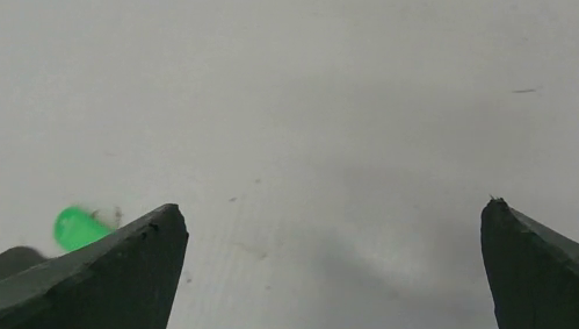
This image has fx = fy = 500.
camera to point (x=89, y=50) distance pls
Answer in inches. 12.8 inches
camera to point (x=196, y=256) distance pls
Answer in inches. 10.5 inches
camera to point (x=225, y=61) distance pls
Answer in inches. 11.4 inches
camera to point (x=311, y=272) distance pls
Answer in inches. 9.6 inches
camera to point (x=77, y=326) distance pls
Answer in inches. 3.6 inches
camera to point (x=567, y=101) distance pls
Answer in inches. 8.6 inches
